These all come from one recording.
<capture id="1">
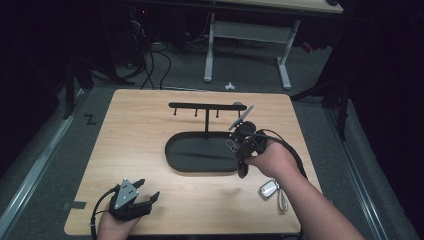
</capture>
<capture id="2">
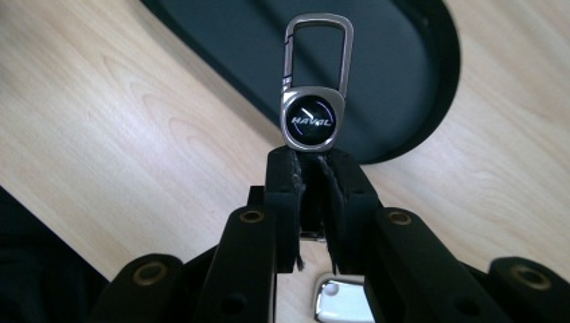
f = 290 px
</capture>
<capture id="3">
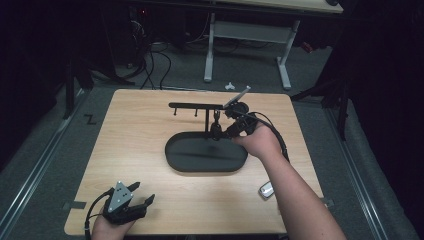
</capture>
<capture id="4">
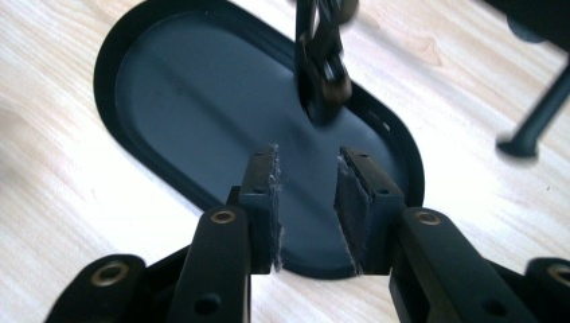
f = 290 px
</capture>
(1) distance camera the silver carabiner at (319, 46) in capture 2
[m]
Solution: I'd estimate 0.242 metres.
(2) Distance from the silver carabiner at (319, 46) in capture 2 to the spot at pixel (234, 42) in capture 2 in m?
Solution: About 0.070 metres apart.
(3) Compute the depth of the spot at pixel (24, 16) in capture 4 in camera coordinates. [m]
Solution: Its depth is about 0.279 metres.
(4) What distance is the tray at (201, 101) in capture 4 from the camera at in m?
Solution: It's about 0.265 metres away.
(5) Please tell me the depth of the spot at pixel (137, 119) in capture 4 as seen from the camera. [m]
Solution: The depth is 0.265 metres.
